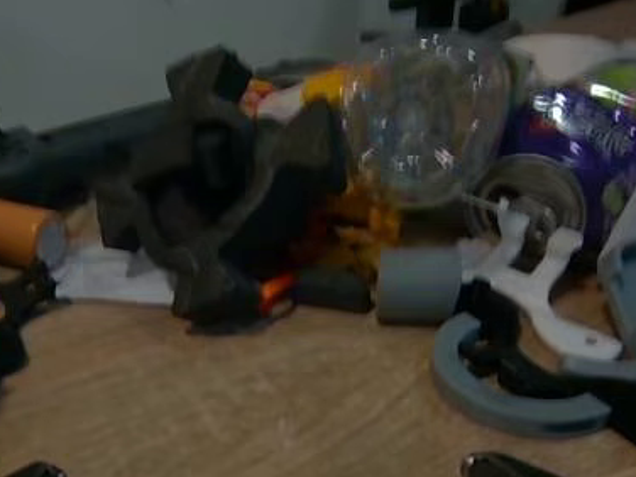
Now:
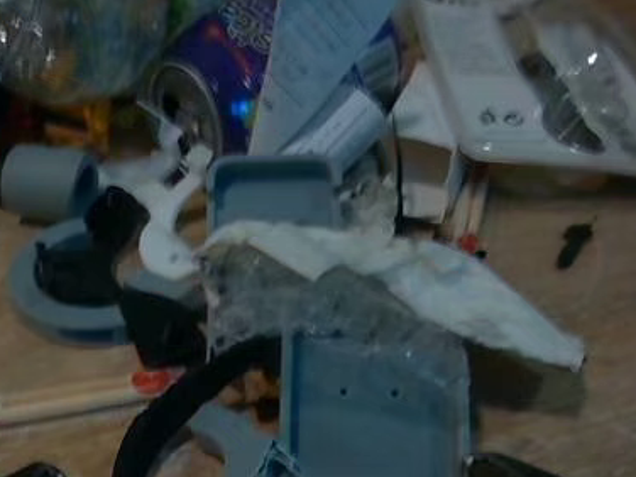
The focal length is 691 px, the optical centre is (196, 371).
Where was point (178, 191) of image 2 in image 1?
[541, 276]
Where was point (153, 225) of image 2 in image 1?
[534, 311]
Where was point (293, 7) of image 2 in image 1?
out of view
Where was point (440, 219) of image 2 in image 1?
out of view
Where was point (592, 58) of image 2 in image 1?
out of view
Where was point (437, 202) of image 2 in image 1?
out of view
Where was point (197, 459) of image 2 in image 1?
out of view
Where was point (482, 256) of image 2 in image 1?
out of view
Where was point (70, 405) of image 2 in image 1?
out of view
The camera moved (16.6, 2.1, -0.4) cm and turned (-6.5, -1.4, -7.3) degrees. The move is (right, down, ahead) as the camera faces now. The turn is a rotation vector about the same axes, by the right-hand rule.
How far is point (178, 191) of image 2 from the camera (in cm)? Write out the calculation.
Match in image 1: (541, 276)
Lens distortion: small
Without the rotation = (541, 276) rotated by (6.5, 1.4, 7.3) degrees = (584, 241)
Shift in x = 584 − 178 = 406 px
Pixels from centre = 584 − 196 = 388 px
Depth = (focal length × move right − pixels from centre × move ahead) ÷ shift = (691 × 16.6 − 388 × (-0.4)) ÷ 406 = (11470.6 − (-155.2)) ÷ 406 = 11625.8 ÷ 406 = 28.6 cm
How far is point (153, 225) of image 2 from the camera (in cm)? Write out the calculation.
Match in image 1: (534, 311)
Lens distortion: small
Without the rotation = (534, 311) rotated by (6.5, 1.4, 7.3) degrees = (570, 276)
Shift in x = 570 − 153 = 417 px
Pixels from centre = 570 − 196 = 374 px
Depth = (focal length × move right − pixels from centre × move ahead) ÷ shift = (691 × 16.6 − 374 × (-0.4)) ÷ 417 = (11470.6 − (-149.6)) ÷ 417 = 11620.2 ÷ 417 = 27.9 cm
